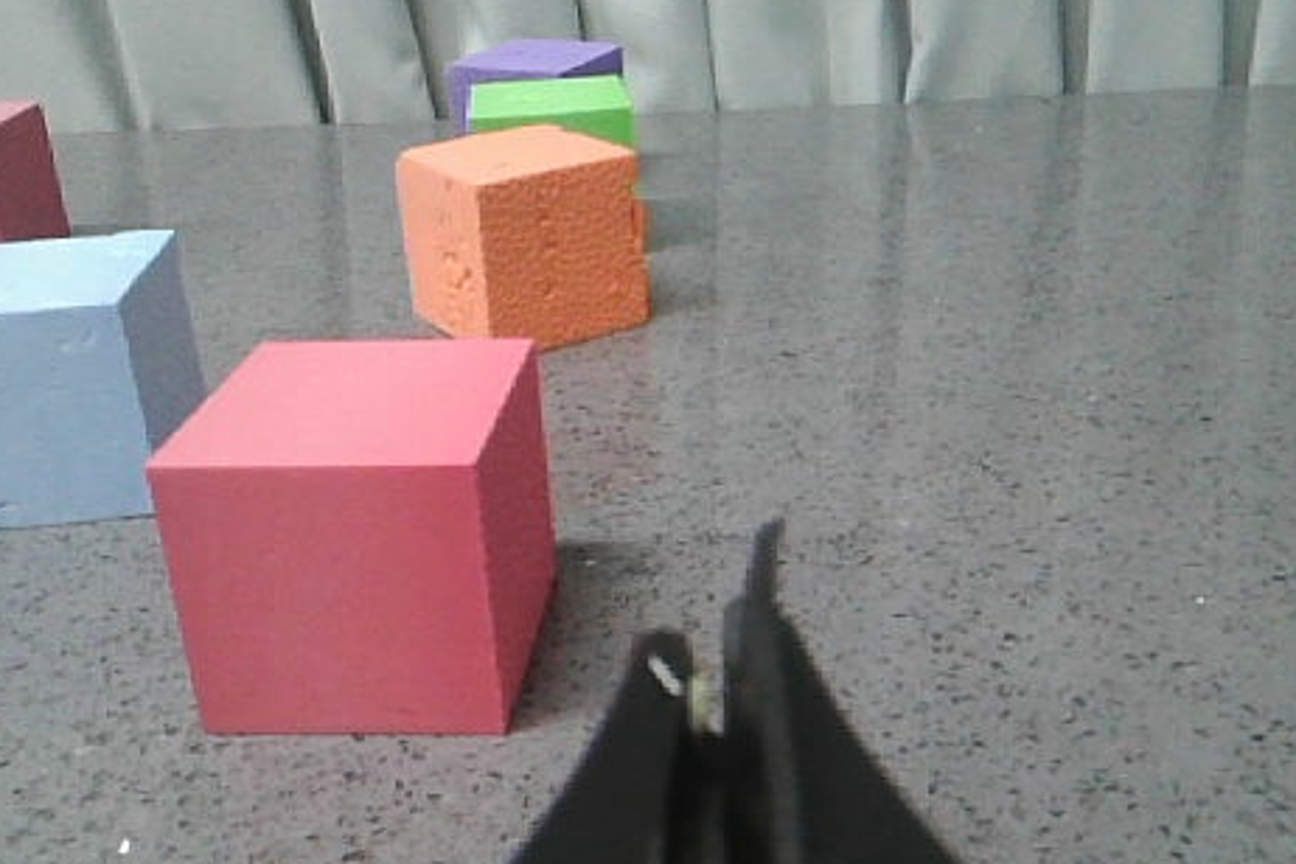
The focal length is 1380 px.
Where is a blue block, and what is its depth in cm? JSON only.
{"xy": [35, 374], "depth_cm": 34.7}
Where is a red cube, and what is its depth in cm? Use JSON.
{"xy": [357, 531], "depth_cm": 25.4}
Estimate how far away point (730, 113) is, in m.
0.769
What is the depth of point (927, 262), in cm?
51.7
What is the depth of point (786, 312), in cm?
47.7
